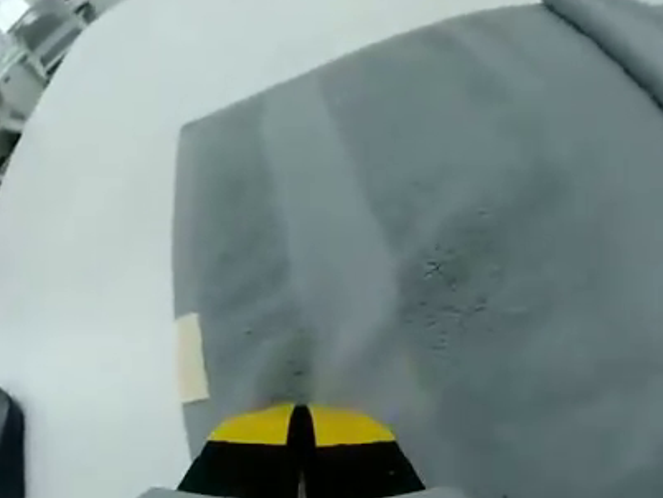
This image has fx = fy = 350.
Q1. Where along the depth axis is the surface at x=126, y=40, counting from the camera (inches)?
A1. It's about 16.9 inches away.

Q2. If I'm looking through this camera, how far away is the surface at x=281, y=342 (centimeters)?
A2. I'd say 14.1 centimeters.

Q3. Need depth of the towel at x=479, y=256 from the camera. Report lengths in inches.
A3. It's 5.3 inches away.

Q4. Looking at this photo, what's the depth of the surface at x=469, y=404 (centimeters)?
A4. About 11.2 centimeters from the camera.

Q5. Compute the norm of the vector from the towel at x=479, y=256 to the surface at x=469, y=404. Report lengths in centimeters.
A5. Straight line: 5.9 centimeters.

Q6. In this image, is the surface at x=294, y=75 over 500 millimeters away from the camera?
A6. No.

